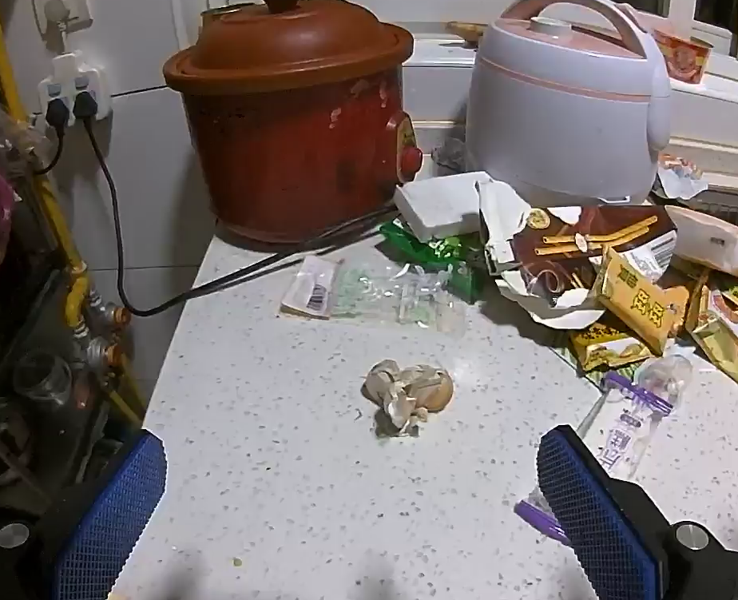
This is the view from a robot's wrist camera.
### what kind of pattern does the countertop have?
it's white with lots of little dark speckles scattered over it.

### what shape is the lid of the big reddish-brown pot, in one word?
round

### What's the camera depth reading for the red clay cooker located at <291, 126>?
Somewhere near 37.2 centimetres.

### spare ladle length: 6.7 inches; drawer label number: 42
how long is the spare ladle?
the spare ladle is 6.7 inches long.

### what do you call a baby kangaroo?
a joey

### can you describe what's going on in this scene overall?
it's a cluttered kitchen counter with a reddish-brown pot and a white cooker with a handle at the back. snack packets and other packaging are piled up on the right, and a papery bulb that looks like garlic sits near the middle. two blue gripper fingers reach in from the bottom corners.

### How far does the camera sit from the white speckled counter located at <319, 550>?
Approximately 25.7 centimetres.

